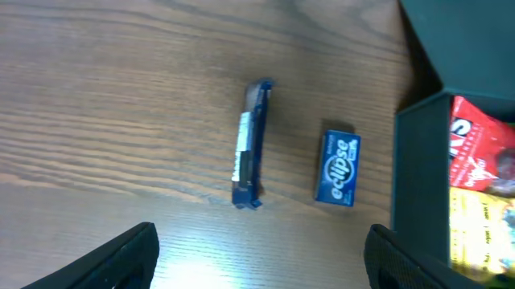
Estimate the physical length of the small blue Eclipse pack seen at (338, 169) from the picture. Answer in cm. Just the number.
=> 7.7
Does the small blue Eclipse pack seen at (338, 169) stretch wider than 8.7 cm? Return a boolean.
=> false
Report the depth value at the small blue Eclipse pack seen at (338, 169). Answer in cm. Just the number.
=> 27.3
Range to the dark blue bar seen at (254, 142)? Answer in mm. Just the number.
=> 271
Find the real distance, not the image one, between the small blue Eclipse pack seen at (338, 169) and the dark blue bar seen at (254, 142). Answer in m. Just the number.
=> 0.092
